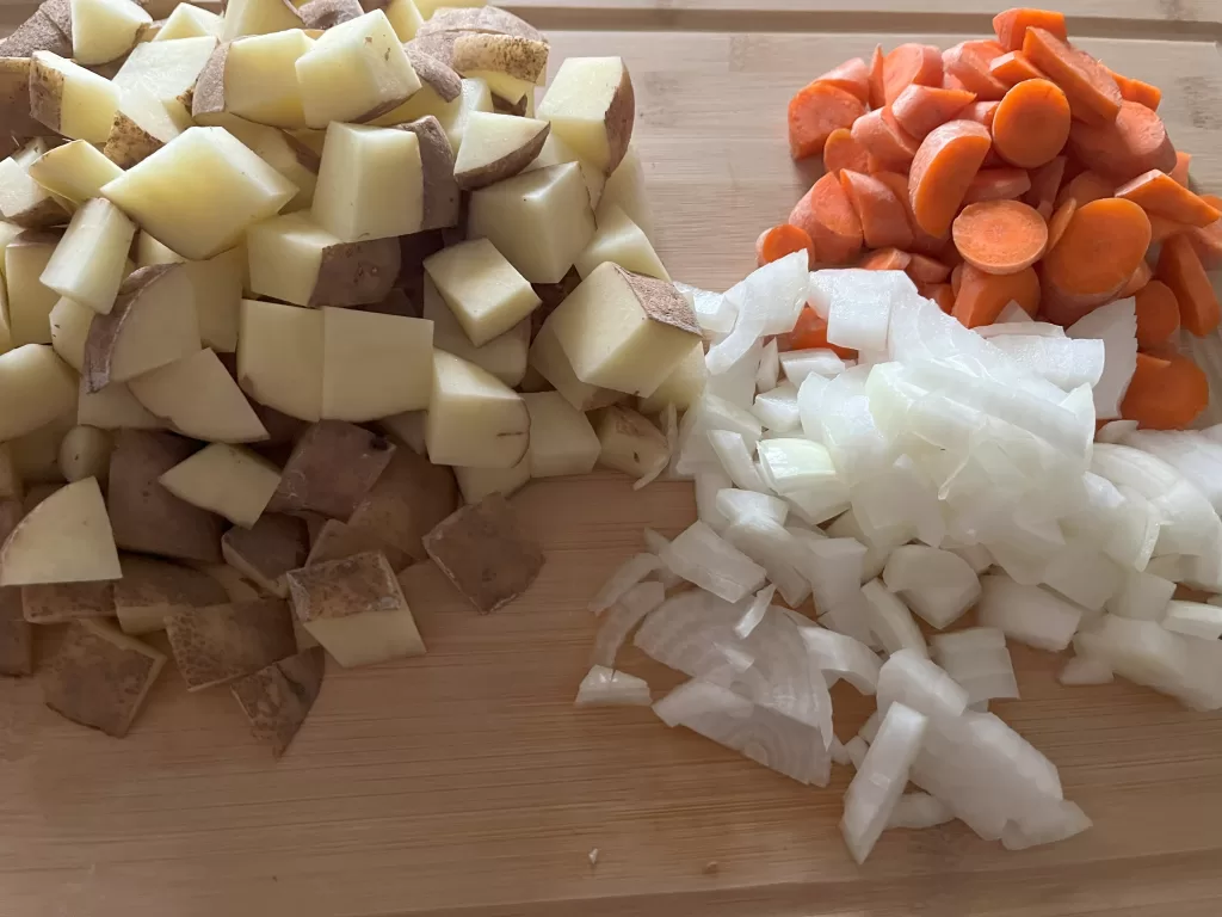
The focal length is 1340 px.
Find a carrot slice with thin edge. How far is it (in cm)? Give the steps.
Location: (1000, 237)
Edge pixels: (951, 232), (1048, 240)
Size in pixels = sqrt((1048 - 951)**2 + (240 - 232)**2) = 97 px
Real size ~ 2.0 cm
Depth = focal length * real size / size in pixels = 1340 * 2.0 / 97 = 27.6 cm
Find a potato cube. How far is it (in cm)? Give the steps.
Location: (199, 191)
Edge pixels: (106, 196), (292, 186)
Size in pixels = sqrt((292 - 106)**2 + (196 - 186)**2) = 186 px
Real size ~ 3.3 cm
Depth = focal length * real size / size in pixels = 1340 * 3.3 / 186 = 23.8 cm
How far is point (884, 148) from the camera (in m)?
0.296
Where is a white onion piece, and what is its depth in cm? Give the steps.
Location: (748, 730)
Edge pixels: (667, 695), (829, 765)
Size in pixels = sqrt((829 - 667)**2 + (765 - 695)**2) = 176 px
Real size ~ 3.4 cm
Depth = focal length * real size / size in pixels = 1340 * 3.4 / 176 = 25.9 cm
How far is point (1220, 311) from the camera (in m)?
0.299
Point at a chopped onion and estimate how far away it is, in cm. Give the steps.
Location: (612, 689)
Edge pixels: (578, 688), (648, 693)
Size in pixels = sqrt((648 - 578)**2 + (693 - 688)**2) = 70 px
Real size ~ 1.3 cm
Depth = focal length * real size / size in pixels = 1340 * 1.3 / 70 = 24.9 cm
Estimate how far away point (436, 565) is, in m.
0.268
